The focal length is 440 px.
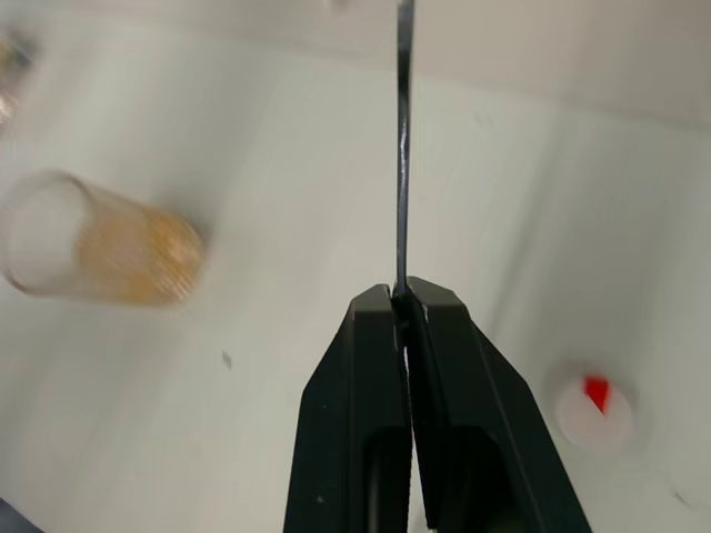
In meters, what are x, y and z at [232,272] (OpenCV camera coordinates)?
(-0.082, 0.007, 0.298)

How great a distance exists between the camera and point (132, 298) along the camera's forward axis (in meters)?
0.278

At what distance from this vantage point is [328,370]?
7.0cm

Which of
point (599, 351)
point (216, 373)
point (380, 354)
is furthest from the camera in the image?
point (216, 373)

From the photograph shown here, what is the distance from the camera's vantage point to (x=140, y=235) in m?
0.259

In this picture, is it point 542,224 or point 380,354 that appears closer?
point 380,354

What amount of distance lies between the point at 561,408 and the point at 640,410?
0.038 metres

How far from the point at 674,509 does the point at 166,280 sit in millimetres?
310

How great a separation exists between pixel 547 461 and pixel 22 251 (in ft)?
0.943

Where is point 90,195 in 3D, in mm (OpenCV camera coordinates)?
(-138, -35, 228)

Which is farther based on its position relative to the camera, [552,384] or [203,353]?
[203,353]

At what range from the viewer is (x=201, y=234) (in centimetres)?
31.1

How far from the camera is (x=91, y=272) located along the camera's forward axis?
230 millimetres

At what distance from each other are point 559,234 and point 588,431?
0.105 metres

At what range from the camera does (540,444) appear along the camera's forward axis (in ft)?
0.195

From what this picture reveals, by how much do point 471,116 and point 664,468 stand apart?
216 mm

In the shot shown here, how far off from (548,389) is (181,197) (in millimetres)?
273

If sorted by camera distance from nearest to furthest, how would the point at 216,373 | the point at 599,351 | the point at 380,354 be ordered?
the point at 380,354 < the point at 599,351 < the point at 216,373

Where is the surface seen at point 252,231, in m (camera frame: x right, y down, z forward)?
(-0.068, -0.021, 0.299)

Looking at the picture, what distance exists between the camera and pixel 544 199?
0.250 metres

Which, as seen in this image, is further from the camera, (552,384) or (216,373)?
(216,373)

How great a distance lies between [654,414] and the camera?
0.216 metres

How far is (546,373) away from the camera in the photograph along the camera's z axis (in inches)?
9.14
